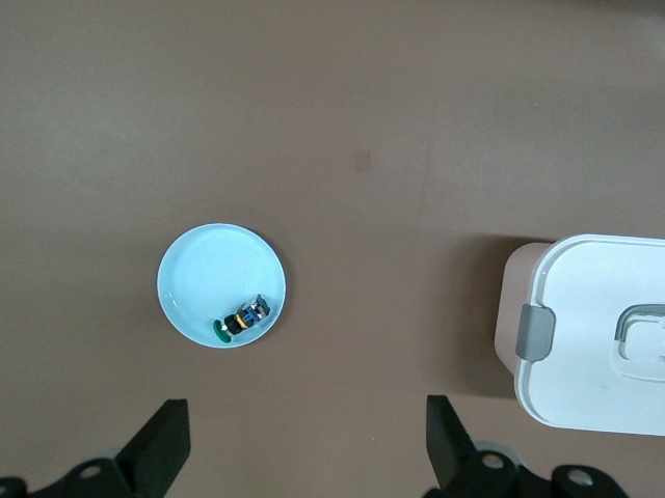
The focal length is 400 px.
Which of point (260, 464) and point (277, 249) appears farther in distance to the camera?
point (260, 464)

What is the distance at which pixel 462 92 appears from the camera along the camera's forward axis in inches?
22.36

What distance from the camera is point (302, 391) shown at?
623 mm

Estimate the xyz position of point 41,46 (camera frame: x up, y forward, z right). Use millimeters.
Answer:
(285, 549, -405)

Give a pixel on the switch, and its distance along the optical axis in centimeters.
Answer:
(242, 316), 56.9 centimeters

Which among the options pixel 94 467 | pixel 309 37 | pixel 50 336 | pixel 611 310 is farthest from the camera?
pixel 50 336

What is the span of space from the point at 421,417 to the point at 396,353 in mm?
115

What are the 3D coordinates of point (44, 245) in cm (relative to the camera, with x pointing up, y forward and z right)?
(1.2, 58.5, -42.8)

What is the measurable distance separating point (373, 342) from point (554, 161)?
37.8cm

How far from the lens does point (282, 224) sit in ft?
1.930

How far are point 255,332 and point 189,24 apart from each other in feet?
1.445

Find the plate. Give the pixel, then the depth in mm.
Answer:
(208, 276), 593 mm

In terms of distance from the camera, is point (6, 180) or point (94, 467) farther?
point (6, 180)

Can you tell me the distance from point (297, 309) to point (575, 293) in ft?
1.194

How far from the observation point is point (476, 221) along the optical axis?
1.946 ft

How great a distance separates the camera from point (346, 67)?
560mm

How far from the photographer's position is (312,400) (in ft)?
2.051

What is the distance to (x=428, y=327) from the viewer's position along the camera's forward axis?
614 millimetres

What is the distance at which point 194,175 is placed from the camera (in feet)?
1.889
